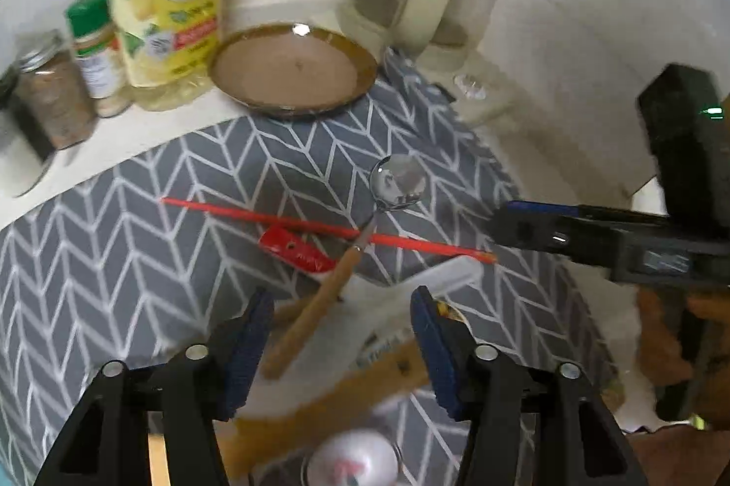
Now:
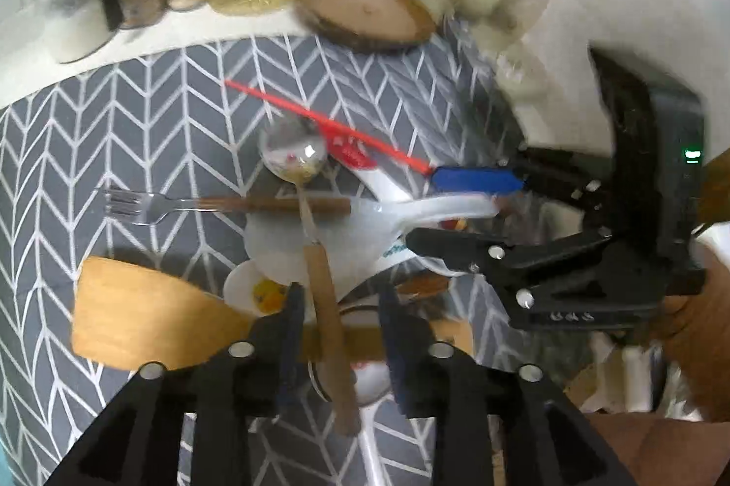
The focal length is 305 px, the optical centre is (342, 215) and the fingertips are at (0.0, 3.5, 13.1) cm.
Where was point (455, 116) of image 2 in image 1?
[420, 164]
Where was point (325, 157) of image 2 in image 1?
[280, 266]
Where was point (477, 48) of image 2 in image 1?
[426, 80]
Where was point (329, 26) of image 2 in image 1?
[257, 105]
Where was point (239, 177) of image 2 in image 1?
[196, 307]
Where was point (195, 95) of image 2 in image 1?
[135, 222]
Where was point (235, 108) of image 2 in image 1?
[177, 229]
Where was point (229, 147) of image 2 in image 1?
[178, 278]
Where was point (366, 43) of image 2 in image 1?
[302, 113]
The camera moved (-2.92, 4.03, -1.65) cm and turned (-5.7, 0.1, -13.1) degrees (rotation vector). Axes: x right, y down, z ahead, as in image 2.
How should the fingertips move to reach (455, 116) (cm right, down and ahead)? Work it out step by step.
Same point in image 1: (420, 164)
Lens distortion: too large to triangulate
Depth ≈ 24.8 cm
Right of the camera ≈ 10.1 cm
Down from the camera ≈ -8.8 cm
From the fingertips = (right, down, depth) - fingertips = (10.1, -8.8, 24.8) - (0.0, 3.5, 13.1) = (10.1, -12.3, 11.7) cm
Would the fingertips close on that exact spot? no
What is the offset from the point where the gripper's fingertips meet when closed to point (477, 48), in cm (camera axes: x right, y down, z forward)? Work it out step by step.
Same point in image 1: (426, 80)
Lens distortion: too large to triangulate
Depth ≈ 21.1 cm
Right of the camera ≈ 11.5 cm
Down from the camera ≈ -14.2 cm
From the fingertips = (right, down, depth) - fingertips = (11.5, -14.2, 21.1) - (0.0, 3.5, 13.1) = (11.5, -17.7, 8.0) cm
Would the fingertips close on that exact spot? no
